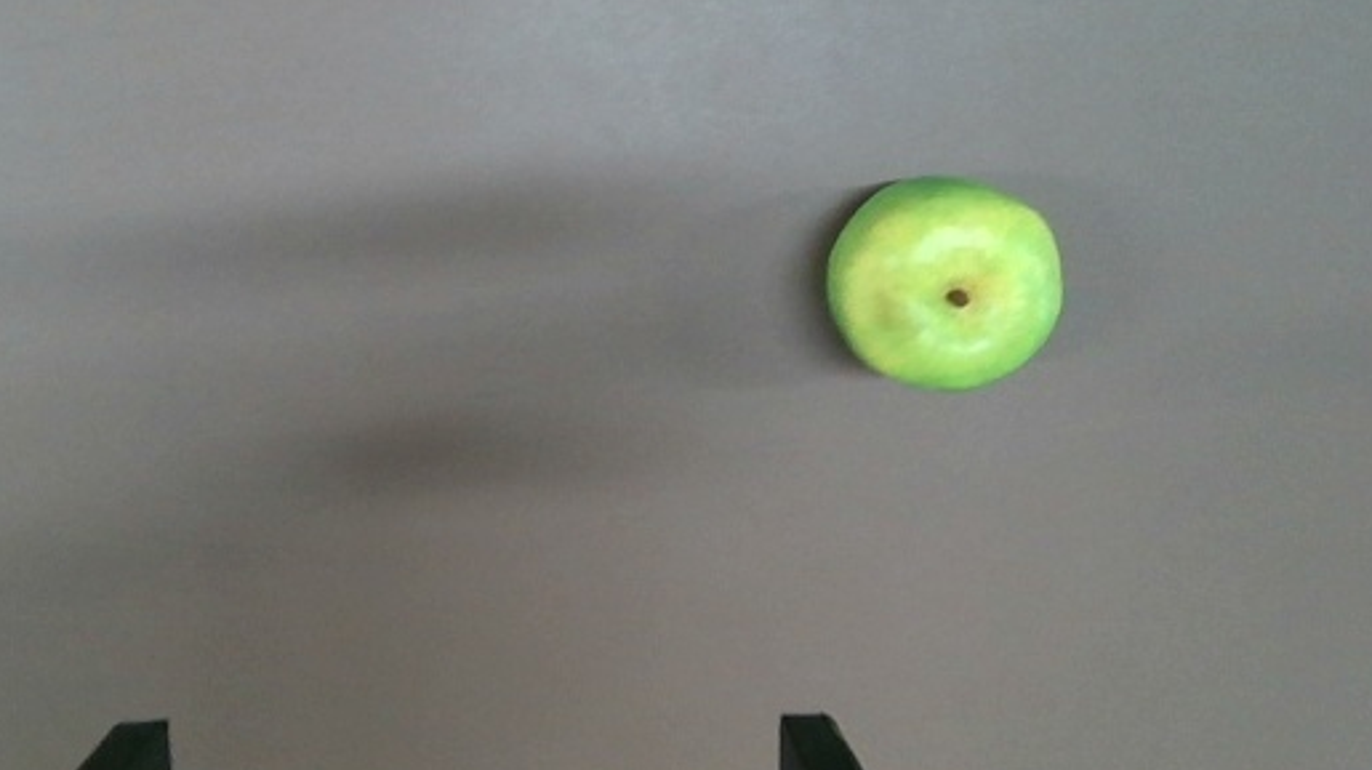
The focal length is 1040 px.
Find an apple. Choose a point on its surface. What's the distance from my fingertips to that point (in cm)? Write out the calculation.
Where the fingertips would meet: at (476, 736), depth ≈ 16.4 cm
Apple: at (944, 265), depth ≈ 36.3 cm
Forward = object depth − fingertip depth = 36.3 − 16.4 = 19.9 cm
Right of the fingertips ≈ 15.2 cm
Down from the fingertips ≈ -9.4 cm
Straight-line distance = √(forward² + right² + down²) = √(19.9² + 15.2² + (-9.4)²) = 26.7 cm
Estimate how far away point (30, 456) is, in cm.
46.0
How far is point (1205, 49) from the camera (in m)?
0.401
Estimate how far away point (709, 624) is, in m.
0.467
